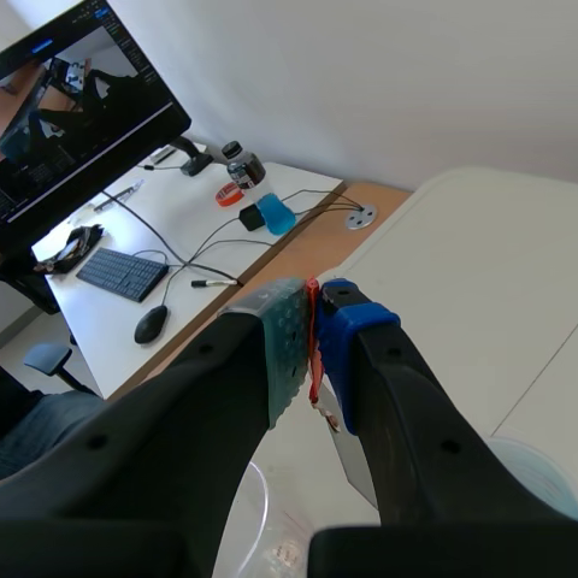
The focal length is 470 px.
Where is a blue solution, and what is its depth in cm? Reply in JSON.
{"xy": [278, 217], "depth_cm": 105.6}
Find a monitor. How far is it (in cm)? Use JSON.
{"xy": [70, 105], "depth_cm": 115.8}
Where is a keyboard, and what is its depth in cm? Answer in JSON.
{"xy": [129, 276], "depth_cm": 120.6}
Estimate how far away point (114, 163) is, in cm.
125.6
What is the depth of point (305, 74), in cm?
95.5
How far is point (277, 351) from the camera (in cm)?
11.1
